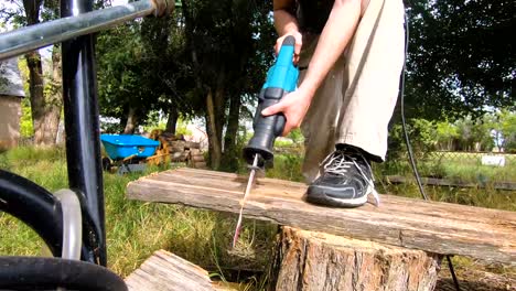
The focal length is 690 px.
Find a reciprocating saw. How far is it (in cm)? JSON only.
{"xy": [270, 122], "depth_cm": 170.0}
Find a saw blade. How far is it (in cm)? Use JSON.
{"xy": [245, 197], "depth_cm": 169.3}
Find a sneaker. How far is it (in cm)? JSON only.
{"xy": [343, 180], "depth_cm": 169.2}
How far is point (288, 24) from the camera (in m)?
2.015
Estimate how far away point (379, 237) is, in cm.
158.8
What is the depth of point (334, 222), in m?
1.610
